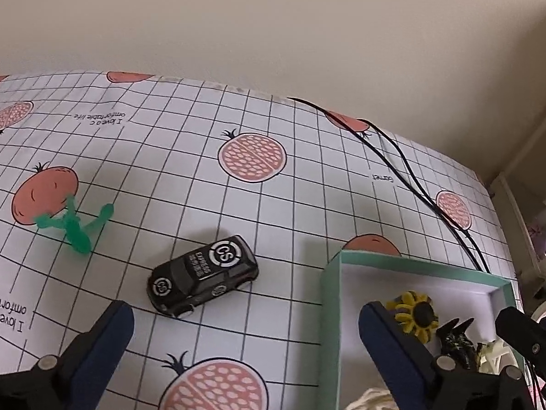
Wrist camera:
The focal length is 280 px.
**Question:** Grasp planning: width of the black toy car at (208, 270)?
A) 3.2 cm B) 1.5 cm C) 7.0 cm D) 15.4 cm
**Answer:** A

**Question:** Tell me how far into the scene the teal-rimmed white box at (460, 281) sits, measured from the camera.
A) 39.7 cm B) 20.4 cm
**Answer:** B

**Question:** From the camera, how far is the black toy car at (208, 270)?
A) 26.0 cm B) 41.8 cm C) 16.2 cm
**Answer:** C

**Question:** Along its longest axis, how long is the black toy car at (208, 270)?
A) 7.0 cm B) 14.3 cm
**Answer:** A

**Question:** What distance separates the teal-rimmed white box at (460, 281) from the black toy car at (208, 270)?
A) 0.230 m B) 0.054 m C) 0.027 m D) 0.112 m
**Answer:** A

